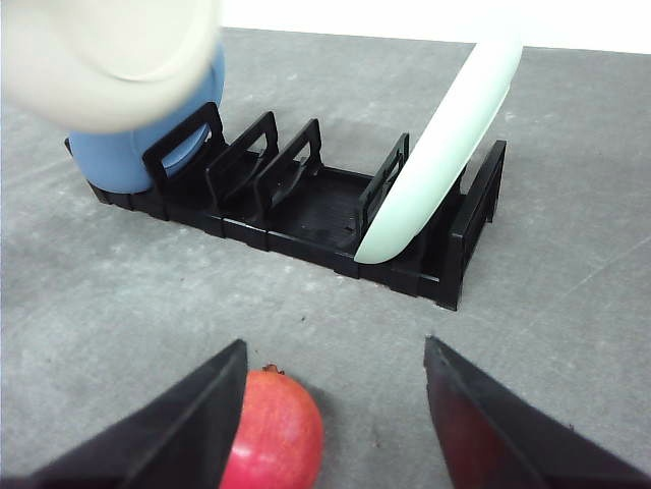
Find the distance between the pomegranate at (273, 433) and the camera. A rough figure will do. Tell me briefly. The estimated depth of the pomegranate at (273, 433) from the camera is 232 millimetres.
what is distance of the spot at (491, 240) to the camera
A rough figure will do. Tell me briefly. Looking through the camera, the spot at (491, 240) is about 398 millimetres away.
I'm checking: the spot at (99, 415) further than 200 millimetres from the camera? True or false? true
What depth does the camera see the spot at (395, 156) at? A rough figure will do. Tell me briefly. The distance from the camera to the spot at (395, 156) is 383 millimetres.
